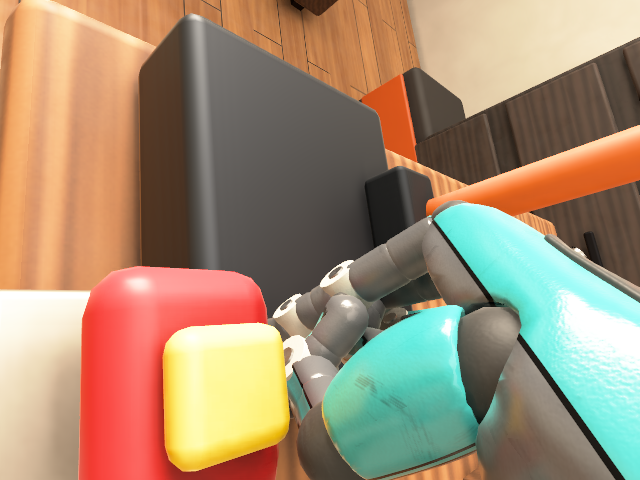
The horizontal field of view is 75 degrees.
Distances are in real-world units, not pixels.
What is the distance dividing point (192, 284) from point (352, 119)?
17.4 cm

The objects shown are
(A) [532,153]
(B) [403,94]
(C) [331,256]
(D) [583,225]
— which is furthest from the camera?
(B) [403,94]

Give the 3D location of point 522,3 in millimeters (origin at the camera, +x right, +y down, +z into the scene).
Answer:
(1004, -1173, 2058)

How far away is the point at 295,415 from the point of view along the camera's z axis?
8.3 cm

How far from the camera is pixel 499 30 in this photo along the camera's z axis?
2126 mm

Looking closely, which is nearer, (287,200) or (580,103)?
(287,200)

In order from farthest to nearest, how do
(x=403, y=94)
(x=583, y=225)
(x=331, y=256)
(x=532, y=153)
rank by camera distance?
1. (x=403, y=94)
2. (x=532, y=153)
3. (x=583, y=225)
4. (x=331, y=256)

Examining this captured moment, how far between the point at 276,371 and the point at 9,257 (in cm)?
12.6

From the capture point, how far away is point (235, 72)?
16.8 cm

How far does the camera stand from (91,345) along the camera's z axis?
0.06m

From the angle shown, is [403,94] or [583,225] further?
[403,94]

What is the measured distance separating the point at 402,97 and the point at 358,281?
1596mm

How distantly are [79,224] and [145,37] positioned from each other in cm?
113.7

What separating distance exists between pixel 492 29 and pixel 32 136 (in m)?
2.47

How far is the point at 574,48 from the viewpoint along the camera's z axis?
1.88 m

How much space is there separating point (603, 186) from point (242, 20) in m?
1.47

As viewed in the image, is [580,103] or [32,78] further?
[580,103]

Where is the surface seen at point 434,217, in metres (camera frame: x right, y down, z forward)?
(0.025, -0.005, 0.090)

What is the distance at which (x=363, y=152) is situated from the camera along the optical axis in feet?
0.73

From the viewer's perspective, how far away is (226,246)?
0.14m

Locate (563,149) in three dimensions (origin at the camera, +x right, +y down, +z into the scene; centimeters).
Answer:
(68.6, -25.5, 116.9)

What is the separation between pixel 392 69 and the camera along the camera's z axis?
84.57 inches

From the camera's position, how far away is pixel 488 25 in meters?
2.17
